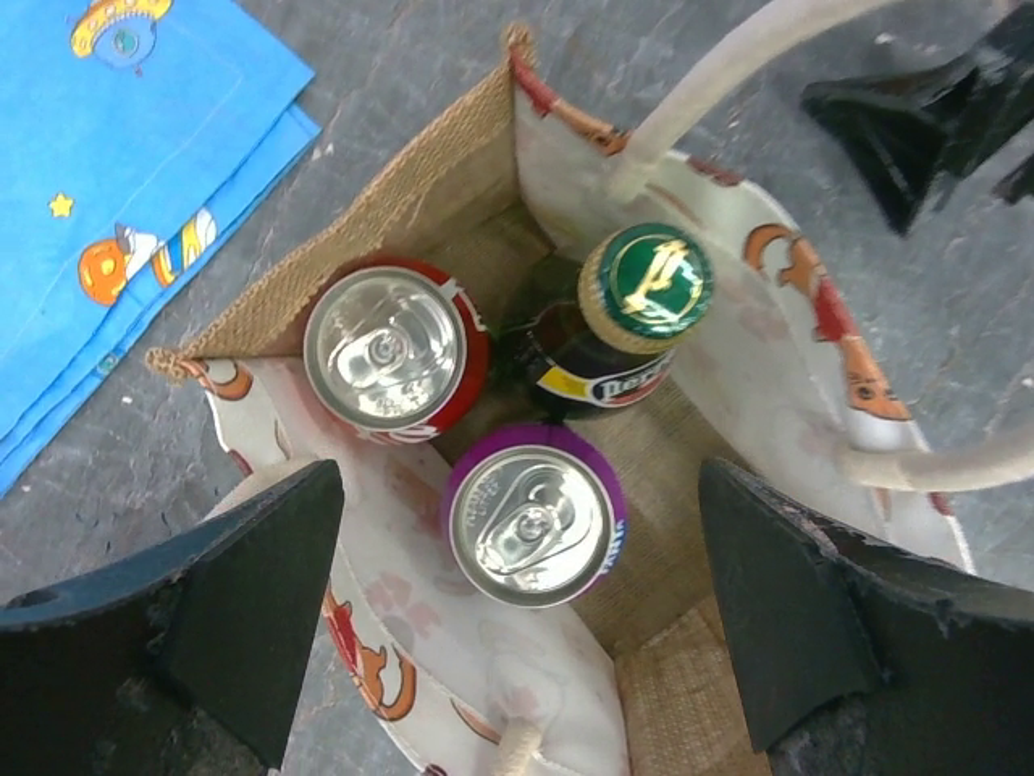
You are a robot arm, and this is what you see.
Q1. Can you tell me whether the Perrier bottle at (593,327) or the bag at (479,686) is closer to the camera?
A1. the Perrier bottle

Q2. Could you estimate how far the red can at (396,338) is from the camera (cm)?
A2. 20.5 cm

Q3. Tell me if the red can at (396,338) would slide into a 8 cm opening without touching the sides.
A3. yep

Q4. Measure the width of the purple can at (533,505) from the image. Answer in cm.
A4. 6.0 cm

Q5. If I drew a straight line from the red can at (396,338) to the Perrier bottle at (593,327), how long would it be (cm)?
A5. 8.5 cm

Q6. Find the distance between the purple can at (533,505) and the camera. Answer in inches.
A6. 8.1 in

